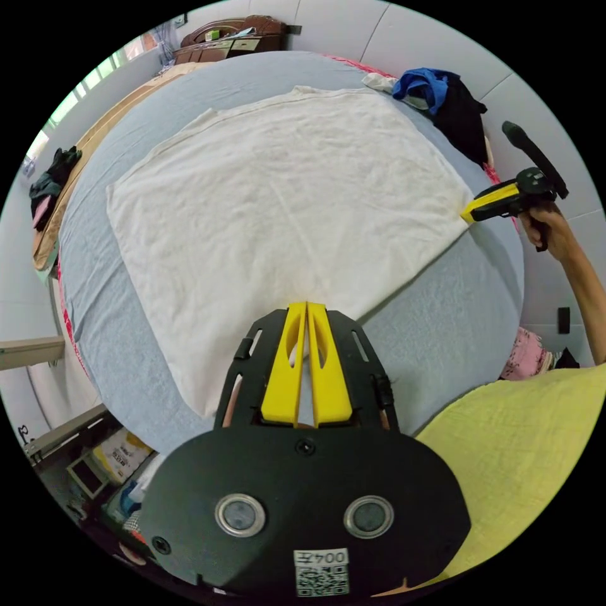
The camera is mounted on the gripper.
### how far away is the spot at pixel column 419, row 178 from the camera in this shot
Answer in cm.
23.1

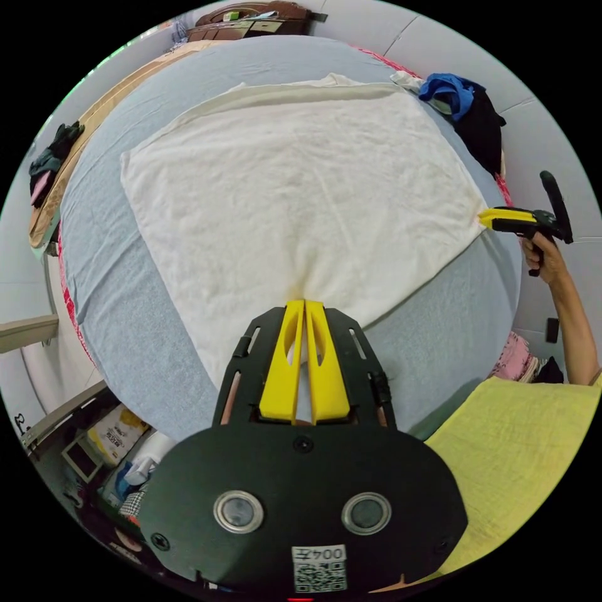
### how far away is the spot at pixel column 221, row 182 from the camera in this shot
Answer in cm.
16.7

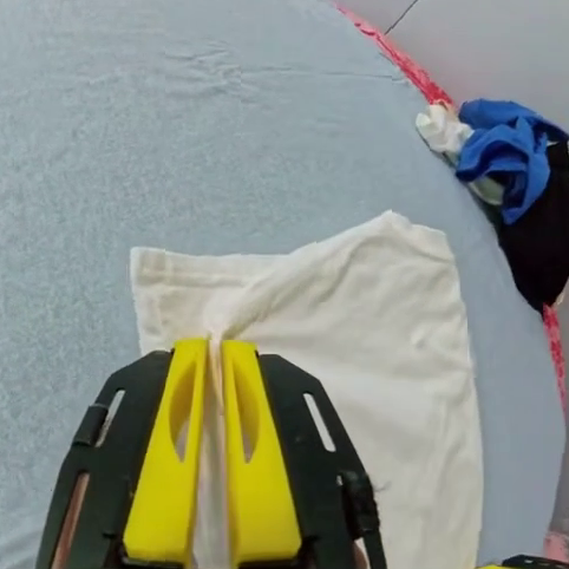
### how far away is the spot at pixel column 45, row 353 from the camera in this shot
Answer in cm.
15.3

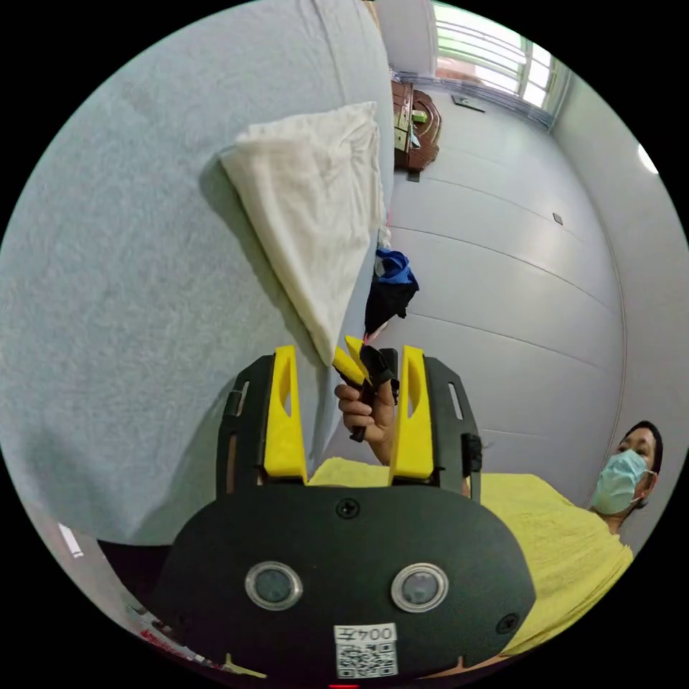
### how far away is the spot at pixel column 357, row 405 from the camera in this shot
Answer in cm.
32.5

